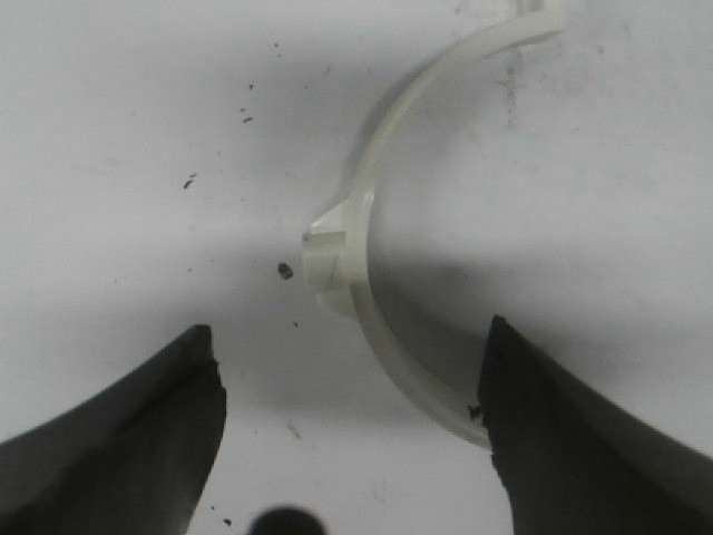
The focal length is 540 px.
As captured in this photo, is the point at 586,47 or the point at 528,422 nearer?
the point at 528,422

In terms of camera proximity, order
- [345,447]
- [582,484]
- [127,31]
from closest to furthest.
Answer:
1. [582,484]
2. [127,31]
3. [345,447]

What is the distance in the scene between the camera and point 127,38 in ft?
0.512

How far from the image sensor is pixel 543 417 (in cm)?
9.5

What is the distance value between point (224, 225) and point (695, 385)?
15.8 centimetres

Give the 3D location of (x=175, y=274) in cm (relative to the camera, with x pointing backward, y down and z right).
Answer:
(-16.7, 1.0, -5.5)

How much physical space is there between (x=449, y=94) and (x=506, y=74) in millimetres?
17

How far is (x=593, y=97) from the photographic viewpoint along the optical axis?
162 mm

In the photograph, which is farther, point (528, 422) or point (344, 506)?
point (344, 506)

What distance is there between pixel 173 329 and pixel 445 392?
87 millimetres

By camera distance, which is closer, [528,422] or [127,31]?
[528,422]

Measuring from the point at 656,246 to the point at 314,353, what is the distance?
111mm

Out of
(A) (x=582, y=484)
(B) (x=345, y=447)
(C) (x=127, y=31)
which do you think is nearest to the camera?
(A) (x=582, y=484)

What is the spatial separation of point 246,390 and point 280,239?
50 millimetres

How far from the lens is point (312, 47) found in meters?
0.158

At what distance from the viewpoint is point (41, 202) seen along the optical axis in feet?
0.533

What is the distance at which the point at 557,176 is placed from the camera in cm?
16.6

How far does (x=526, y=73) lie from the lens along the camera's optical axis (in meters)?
0.161

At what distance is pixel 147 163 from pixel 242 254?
38mm

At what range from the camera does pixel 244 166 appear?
162 mm

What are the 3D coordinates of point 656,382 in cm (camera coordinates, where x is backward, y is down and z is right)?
(-17.7, 4.5, 9.6)

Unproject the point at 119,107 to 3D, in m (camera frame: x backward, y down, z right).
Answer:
(-0.159, -0.039, -0.069)

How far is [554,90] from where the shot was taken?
162 mm
